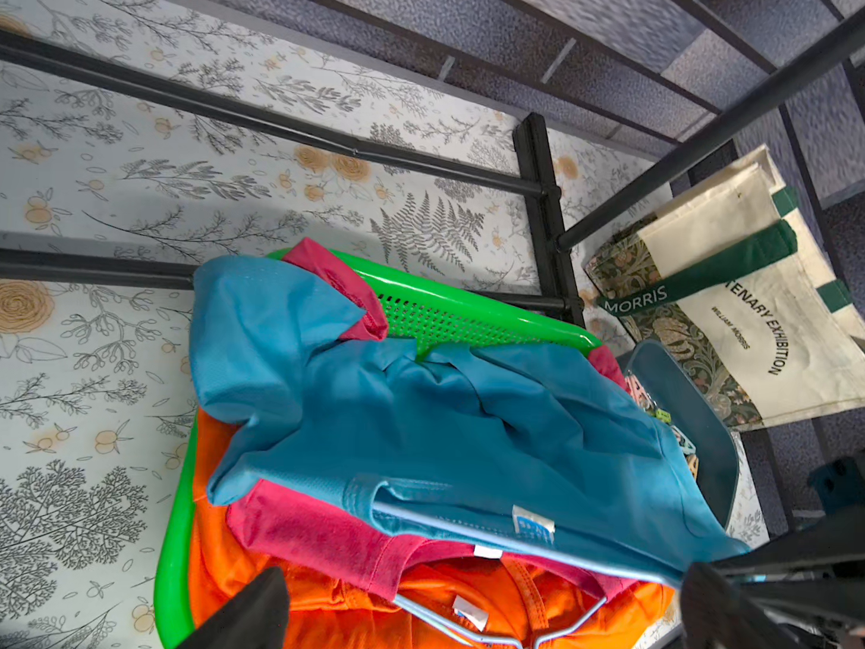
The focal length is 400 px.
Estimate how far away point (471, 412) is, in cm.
38.5
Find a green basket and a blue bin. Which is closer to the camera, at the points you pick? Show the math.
Green basket: at (436, 313), depth ≈ 36.1 cm
Blue bin: at (650, 363), depth ≈ 56.1 cm
Comparison: 36.1 < 56.1
Closer to the camera: green basket
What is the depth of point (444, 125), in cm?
52.7
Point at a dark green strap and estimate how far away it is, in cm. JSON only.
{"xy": [773, 244], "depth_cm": 45.0}
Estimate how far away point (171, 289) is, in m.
0.33
